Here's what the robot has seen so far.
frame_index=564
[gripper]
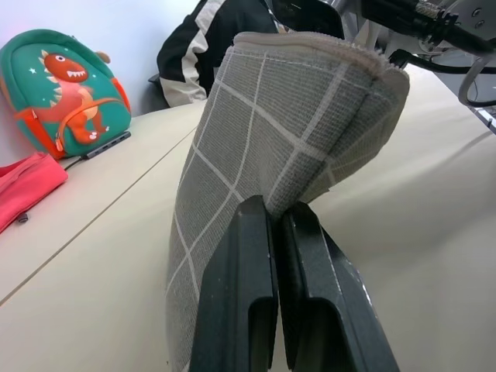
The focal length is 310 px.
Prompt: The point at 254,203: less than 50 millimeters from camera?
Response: No.

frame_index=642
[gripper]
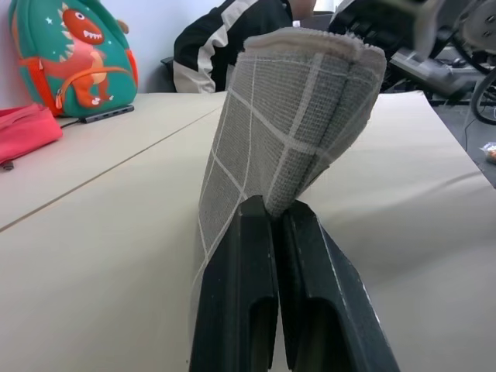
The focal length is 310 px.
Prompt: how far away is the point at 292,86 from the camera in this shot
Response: That's 79 millimeters.

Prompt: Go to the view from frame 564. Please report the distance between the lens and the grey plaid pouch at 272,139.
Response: Approximately 96 millimeters.

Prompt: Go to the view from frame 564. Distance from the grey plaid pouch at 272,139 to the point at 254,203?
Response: They're about 26 millimeters apart.

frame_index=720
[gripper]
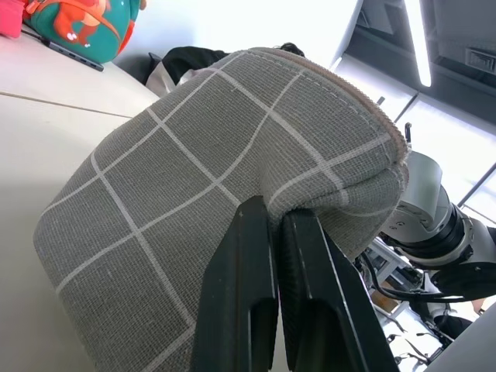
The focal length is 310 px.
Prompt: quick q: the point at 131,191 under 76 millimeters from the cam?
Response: No.

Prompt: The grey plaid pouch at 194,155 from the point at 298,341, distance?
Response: ~85 millimeters

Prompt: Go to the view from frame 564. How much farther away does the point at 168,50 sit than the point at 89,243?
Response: Something like 581 millimeters.

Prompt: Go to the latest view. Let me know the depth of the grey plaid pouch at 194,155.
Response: Around 127 millimeters.

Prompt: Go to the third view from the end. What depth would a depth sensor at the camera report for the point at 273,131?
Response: Around 97 millimeters.

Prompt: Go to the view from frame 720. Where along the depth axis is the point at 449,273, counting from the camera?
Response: Around 296 millimeters.

